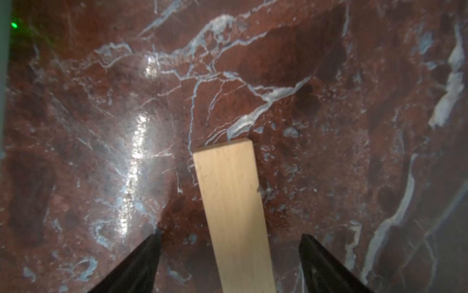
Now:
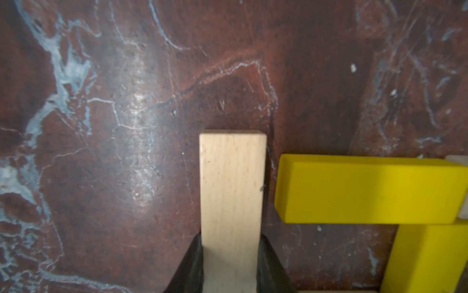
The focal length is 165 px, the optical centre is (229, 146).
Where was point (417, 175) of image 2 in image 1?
out of view
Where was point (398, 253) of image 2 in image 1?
out of view
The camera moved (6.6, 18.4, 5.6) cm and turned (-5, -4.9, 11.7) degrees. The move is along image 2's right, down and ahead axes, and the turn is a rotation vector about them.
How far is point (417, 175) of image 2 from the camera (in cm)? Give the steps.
Match in image 1: out of view, so can't triangulate
Estimated depth: about 7.9 cm
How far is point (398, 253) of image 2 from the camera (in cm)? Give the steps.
Match in image 1: out of view, so can't triangulate
Estimated depth: about 10.0 cm
